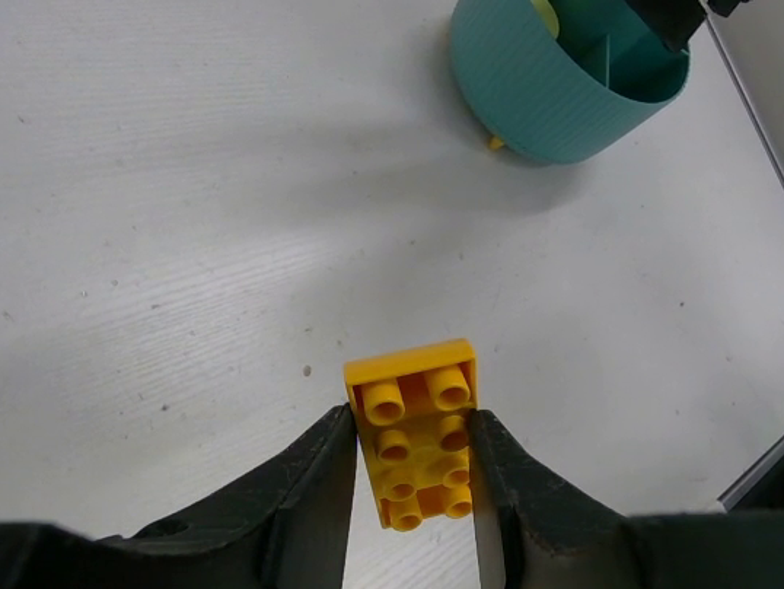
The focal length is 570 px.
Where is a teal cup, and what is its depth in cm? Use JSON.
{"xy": [560, 98], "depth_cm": 33.9}
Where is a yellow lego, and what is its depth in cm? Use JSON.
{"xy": [414, 397], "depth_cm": 14.7}
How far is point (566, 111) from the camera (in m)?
0.346
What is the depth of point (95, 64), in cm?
28.3
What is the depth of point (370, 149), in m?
0.353
